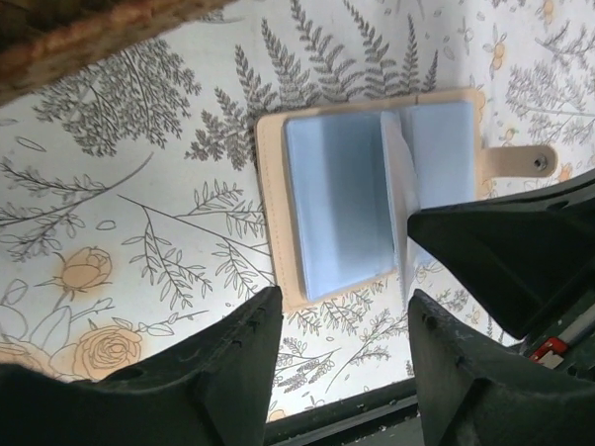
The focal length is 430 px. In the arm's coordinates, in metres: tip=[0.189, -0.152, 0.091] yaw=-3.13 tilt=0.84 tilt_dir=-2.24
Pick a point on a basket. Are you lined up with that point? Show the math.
Basket: pixel (25, 30)
Spot straight below the gripper: (252, 246)
Offset right in the image: about -0.078 m
Offset up in the image: about 0.090 m
Image right, in the arm's axes = (cos(yaw), sin(yaw)) = (cos(-3.13), sin(-3.13)) = (-1.000, -0.012)
Image up, in the arm's axes = (-sin(yaw), cos(yaw)) = (0.012, -1.000)
Move = offset right * image right + offset up * image up = -0.078 * (-1.000, -0.012) + 0.090 * (0.012, -1.000) = (0.079, -0.089) m
Target = tip + move = (0.189, -0.152) + (0.079, -0.089) = (0.268, -0.241) m
Distance to move = sqrt(0.079^2 + (-0.089)^2) = 0.119 m
Lined up (within 0.02 m)? 0.119 >= 0.02, so no
